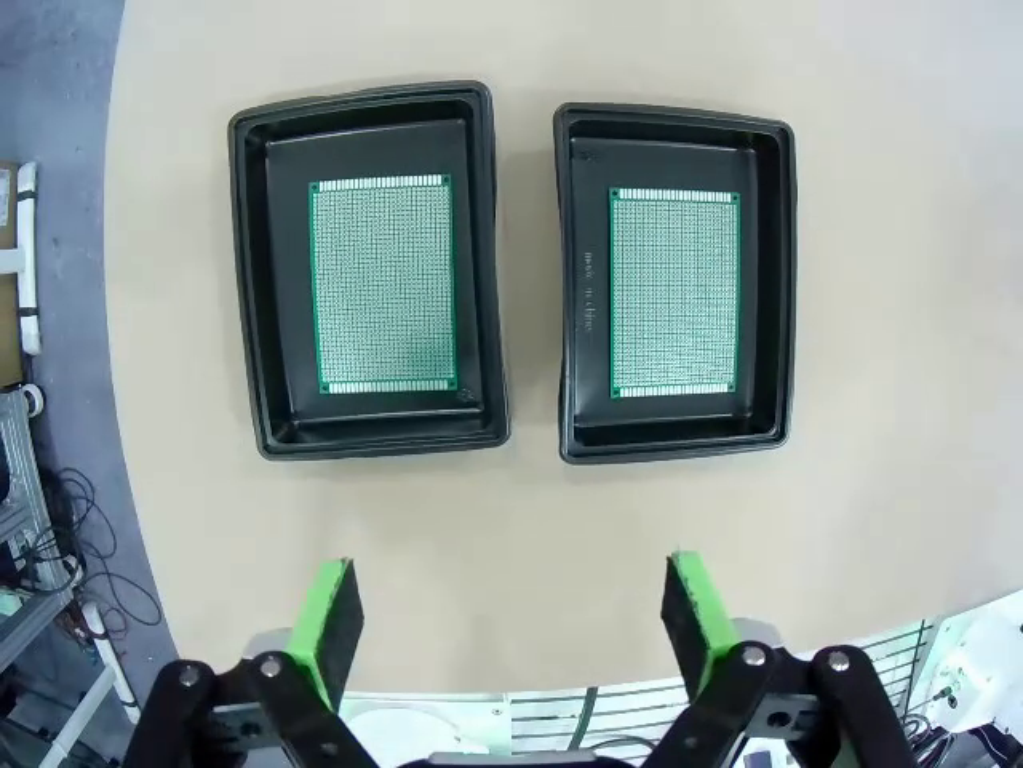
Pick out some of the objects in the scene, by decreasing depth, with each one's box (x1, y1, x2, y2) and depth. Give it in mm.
green perforated circuit board: [609, 189, 740, 398]; 317 mm
green perforated circuit board: [308, 174, 457, 395]; 305 mm
black plastic tray: [553, 104, 796, 464]; 299 mm
black plastic tray: [229, 82, 508, 459]; 286 mm

